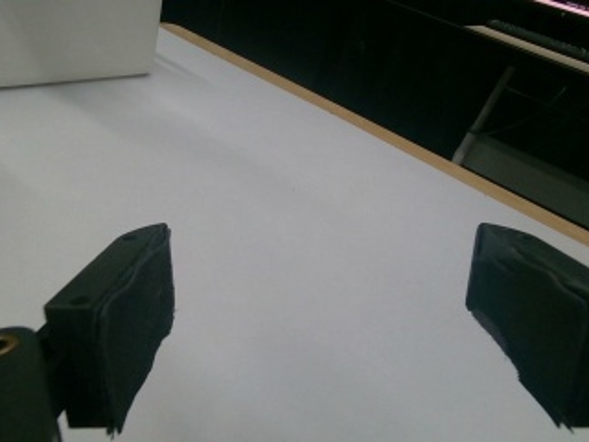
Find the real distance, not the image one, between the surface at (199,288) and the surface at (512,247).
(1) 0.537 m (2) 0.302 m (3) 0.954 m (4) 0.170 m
4
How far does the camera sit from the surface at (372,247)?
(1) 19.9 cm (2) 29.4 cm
2
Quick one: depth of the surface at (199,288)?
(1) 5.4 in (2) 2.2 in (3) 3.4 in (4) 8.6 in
4
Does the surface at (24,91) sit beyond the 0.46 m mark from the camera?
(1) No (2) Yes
1
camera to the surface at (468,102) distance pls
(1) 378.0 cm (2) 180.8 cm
2
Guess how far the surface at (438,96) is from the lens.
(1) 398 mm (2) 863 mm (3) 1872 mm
3
